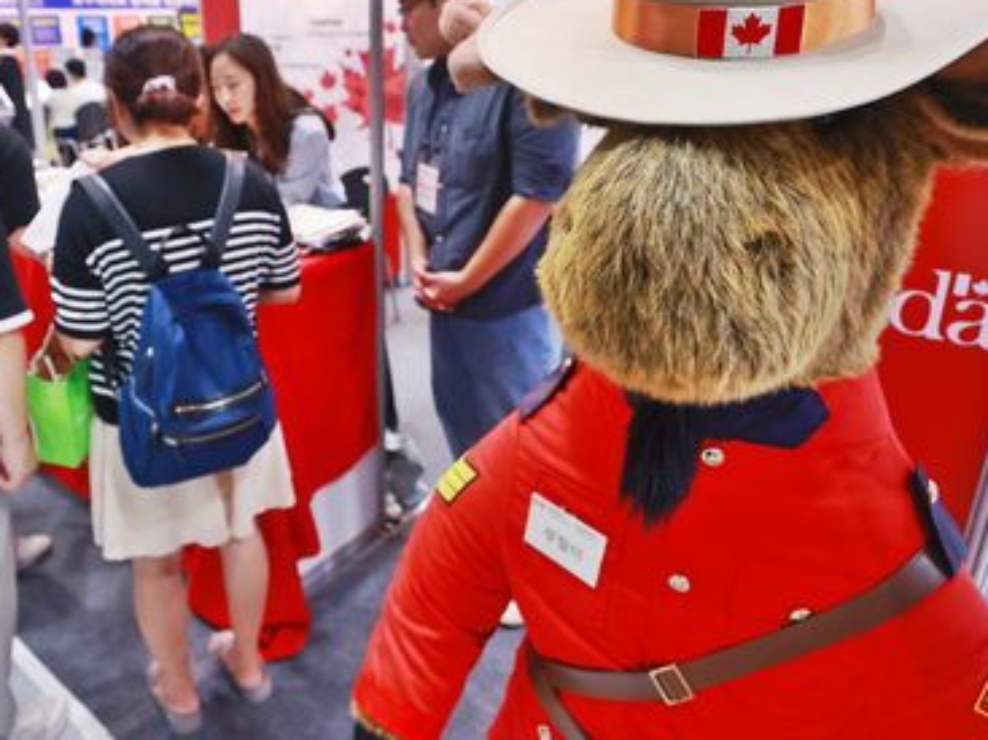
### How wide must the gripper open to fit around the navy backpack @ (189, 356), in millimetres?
Just about 216 millimetres.

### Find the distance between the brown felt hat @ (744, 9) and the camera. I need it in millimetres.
I'd estimate 667 millimetres.

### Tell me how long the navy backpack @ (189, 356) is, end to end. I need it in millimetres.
461 millimetres or so.

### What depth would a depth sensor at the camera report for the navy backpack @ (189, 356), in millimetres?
I'd say 1348 millimetres.

